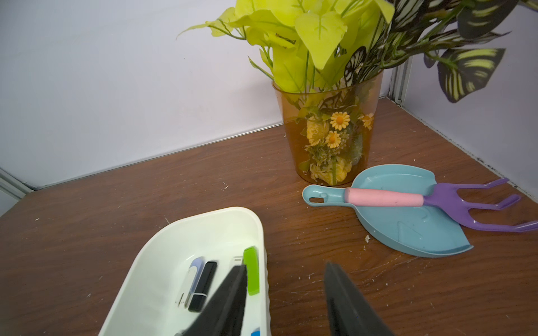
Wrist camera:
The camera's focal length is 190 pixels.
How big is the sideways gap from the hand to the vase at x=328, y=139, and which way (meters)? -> right 0.08 m
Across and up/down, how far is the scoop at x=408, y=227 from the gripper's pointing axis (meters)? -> right 0.18 m and down 0.09 m
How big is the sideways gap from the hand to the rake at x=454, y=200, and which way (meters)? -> right 0.24 m
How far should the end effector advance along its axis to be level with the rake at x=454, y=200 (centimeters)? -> about 16 cm
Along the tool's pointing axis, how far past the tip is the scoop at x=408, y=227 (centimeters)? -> about 14 cm
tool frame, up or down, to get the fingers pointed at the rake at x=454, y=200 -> down
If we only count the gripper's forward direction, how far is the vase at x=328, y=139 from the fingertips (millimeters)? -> about 214 mm
